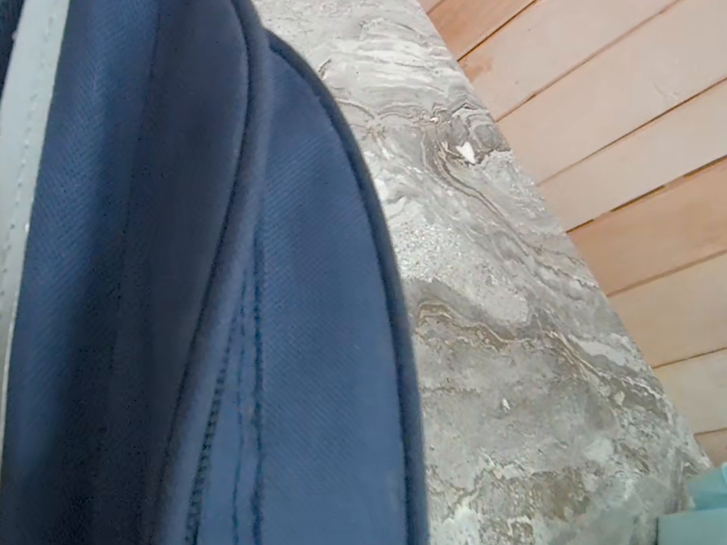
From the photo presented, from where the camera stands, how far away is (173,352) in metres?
0.102

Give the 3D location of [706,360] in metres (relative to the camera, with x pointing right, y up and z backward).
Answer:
(0.285, -0.070, -0.695)

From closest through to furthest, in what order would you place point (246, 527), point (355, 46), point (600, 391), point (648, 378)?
point (246, 527), point (355, 46), point (600, 391), point (648, 378)

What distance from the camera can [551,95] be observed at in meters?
0.670

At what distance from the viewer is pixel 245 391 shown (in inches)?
4.54

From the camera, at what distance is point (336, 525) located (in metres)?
0.118

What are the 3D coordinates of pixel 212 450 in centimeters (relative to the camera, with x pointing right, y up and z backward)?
(-2.5, -2.7, -10.3)

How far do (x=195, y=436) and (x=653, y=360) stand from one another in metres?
0.681

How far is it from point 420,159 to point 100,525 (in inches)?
17.04

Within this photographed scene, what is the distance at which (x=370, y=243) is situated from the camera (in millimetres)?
137

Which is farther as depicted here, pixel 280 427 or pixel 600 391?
pixel 600 391

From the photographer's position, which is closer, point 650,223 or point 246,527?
point 246,527

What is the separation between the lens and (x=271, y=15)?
0.447m

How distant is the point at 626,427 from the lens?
1.838ft

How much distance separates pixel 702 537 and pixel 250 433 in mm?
461

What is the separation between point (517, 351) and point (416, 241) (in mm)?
102

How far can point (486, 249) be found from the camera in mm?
522

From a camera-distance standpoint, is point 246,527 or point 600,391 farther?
point 600,391

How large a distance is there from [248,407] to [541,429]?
0.396 meters

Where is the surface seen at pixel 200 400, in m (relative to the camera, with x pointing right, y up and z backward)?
(-0.025, -0.019, -0.097)

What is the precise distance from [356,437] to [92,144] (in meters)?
0.072

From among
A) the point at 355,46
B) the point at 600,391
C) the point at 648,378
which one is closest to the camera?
the point at 355,46

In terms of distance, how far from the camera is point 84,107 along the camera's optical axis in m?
0.113
